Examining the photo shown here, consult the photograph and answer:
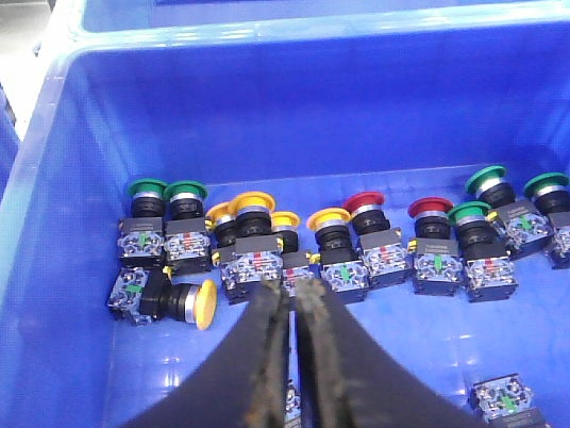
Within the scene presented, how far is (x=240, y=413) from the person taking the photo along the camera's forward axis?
2.43 inches

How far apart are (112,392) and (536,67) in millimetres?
411

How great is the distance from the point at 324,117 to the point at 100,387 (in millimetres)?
268

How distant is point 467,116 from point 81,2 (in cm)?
33.5

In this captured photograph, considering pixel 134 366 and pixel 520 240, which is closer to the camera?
pixel 134 366

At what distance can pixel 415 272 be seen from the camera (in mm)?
418

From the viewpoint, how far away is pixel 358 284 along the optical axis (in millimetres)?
411

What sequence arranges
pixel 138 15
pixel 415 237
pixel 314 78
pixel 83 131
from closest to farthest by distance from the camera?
pixel 83 131 → pixel 314 78 → pixel 415 237 → pixel 138 15

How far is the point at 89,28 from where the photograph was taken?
420 millimetres

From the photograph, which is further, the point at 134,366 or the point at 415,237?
the point at 415,237

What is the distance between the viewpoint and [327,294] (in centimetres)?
10.5

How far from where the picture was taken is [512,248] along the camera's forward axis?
1.416 ft

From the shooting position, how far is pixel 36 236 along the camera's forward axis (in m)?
0.296

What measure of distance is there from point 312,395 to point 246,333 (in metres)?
0.015

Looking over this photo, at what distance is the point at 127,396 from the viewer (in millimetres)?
387

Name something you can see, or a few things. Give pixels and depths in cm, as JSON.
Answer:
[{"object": "crate floor", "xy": [428, 348], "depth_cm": 40.4}]

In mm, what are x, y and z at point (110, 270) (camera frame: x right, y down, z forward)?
(-137, 44, 413)

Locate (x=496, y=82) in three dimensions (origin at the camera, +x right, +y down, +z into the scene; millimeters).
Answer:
(173, -107, 424)
